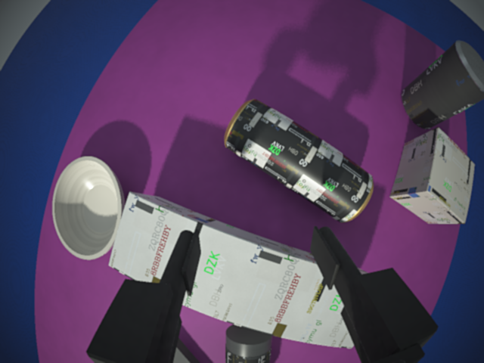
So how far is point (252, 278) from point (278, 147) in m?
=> 0.10 m
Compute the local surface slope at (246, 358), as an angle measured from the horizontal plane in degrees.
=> 5 deg
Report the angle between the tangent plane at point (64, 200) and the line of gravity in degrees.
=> 30 deg
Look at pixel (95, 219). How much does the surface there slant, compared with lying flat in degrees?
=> 0 deg
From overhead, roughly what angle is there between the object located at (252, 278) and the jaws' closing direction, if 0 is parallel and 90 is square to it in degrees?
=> 21 deg
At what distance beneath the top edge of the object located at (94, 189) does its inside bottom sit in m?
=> 0.03 m
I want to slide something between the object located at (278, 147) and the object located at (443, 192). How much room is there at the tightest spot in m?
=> 0.05 m
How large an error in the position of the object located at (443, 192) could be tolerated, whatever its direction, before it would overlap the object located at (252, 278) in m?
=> 0.09 m
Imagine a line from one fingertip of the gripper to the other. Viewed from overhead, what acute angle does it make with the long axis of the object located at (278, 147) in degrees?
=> 35 deg
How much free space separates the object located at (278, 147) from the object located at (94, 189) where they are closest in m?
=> 0.11 m
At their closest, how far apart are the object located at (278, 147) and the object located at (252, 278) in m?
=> 0.04 m
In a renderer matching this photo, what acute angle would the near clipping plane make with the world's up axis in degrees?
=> 82 deg
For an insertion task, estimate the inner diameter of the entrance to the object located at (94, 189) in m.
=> 0.10 m
